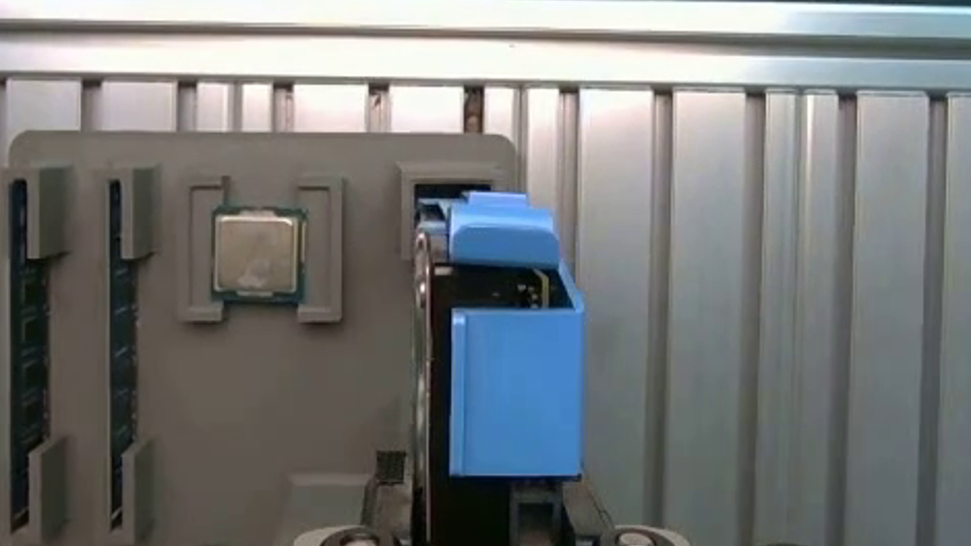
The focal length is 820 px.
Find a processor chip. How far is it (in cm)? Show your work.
Position in the image: (257, 240)
Edges: (256, 300), (260, 209)
Size in the image = √((260 − 256)² + (300 − 209)²) = 91 px
Real size ≈ 3.6 cm
Depth = focal length × real size / size in the image = 820 × 3.6 / 91 = 32.4 cm
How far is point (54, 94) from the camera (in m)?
0.34
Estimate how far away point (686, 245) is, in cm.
34.7
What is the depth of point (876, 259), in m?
0.35
